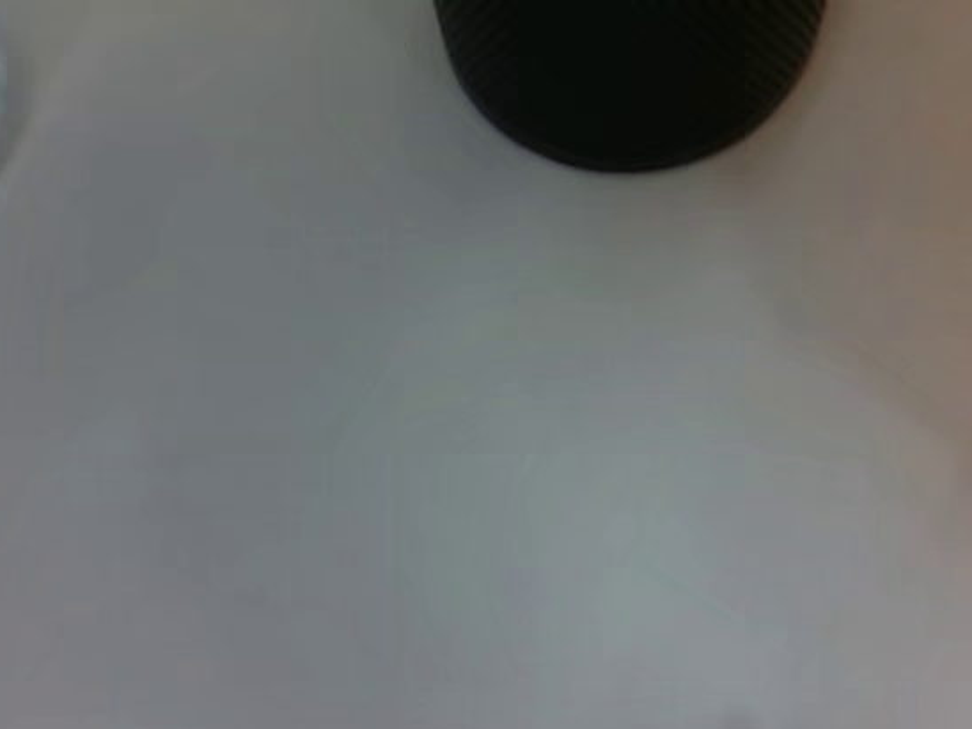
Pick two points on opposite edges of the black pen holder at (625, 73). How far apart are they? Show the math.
Physical size ≈ 6.8 cm
Opposite edges: (460, 86), (793, 86)
Size in pixels = 793 - 460 = 333 px
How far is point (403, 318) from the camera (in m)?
0.22
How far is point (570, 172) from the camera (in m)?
0.22
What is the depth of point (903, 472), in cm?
20.3
